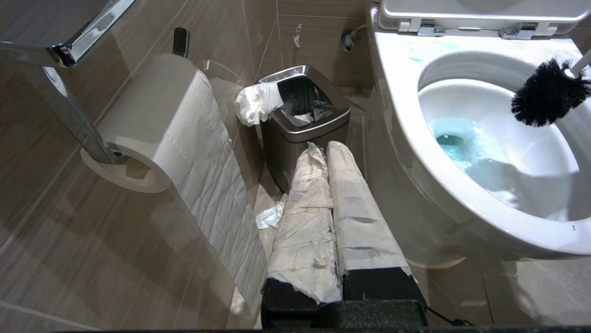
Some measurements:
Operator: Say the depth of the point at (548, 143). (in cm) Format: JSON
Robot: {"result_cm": 56}
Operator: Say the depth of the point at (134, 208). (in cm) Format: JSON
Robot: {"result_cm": 33}
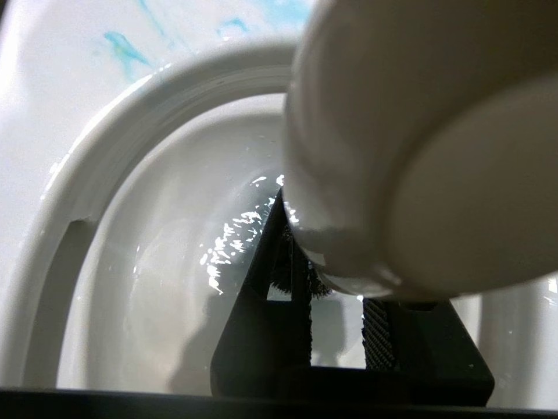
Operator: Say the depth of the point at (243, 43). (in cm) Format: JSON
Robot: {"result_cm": 22}
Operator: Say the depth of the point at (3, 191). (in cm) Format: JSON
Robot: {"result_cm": 19}
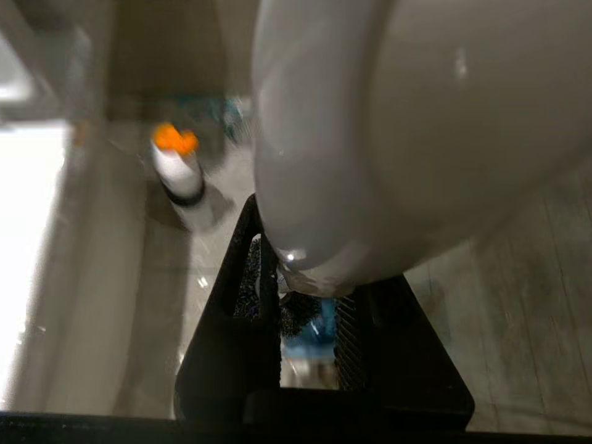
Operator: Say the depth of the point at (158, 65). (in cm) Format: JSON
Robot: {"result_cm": 70}
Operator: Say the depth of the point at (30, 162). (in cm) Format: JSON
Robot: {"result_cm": 31}
